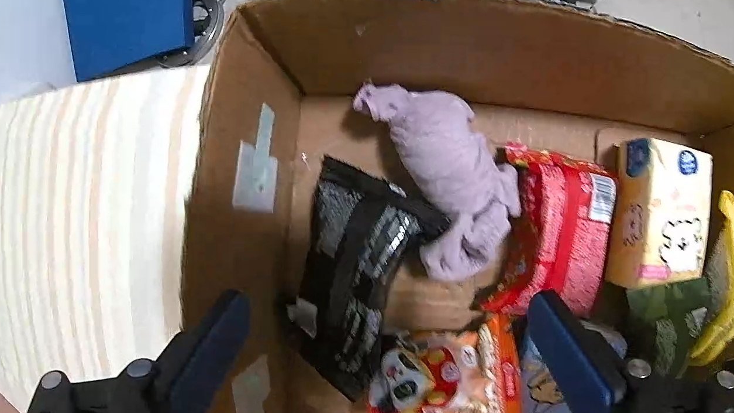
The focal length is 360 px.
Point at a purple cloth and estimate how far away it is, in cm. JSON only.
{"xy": [447, 160], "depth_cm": 17.8}
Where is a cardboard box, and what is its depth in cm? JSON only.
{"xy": [545, 75], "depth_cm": 17.5}
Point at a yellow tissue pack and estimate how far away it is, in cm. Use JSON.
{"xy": [658, 236], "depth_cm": 16.2}
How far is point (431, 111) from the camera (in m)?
0.179
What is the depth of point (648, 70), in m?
0.146
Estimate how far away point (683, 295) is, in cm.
15.3
